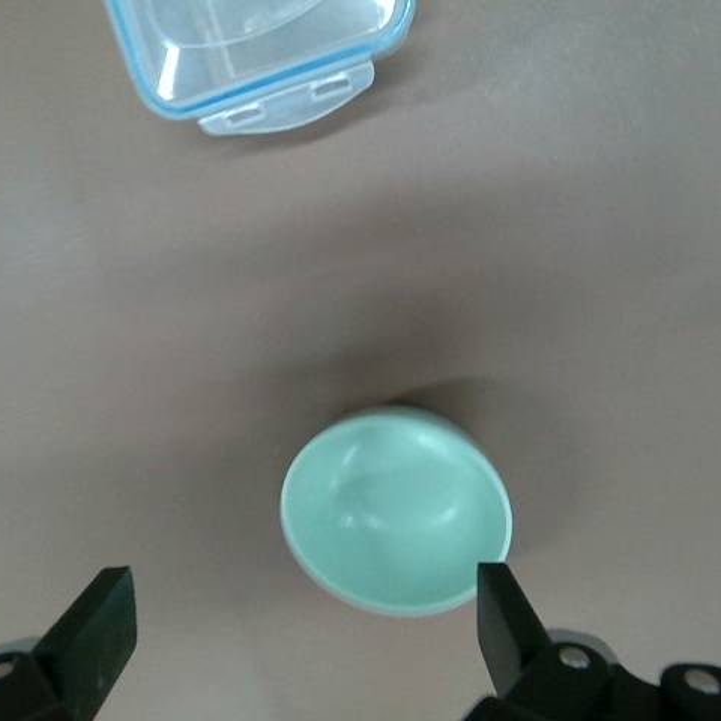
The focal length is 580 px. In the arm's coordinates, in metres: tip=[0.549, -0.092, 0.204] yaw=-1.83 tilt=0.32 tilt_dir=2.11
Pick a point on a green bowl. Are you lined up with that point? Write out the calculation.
Green bowl: pixel (395, 506)
Spot straight below the gripper: (399, 349)
Offset right in the picture ≈ 0.000 m
Offset up in the picture ≈ -0.110 m
Picture right, in the arm's axes = (cos(yaw), sin(yaw)) = (cos(-1.83), sin(-1.83)) = (-0.256, -0.967)
Picture up, in the arm's axes = (-sin(yaw), cos(yaw)) = (0.967, -0.256)
Move = offset right * picture right + offset up * picture up = 0.000 * (-0.256, -0.967) + (-0.110) * (0.967, -0.256) = (-0.106, 0.028) m
New position = tip + move = (0.549, -0.092) + (-0.106, 0.028) = (0.443, -0.064) m
Distance to move = sqrt((-0.106)^2 + 0.028^2) = 0.110 m
Lined up (within 0.02 m)? 0.110 >= 0.02, so no
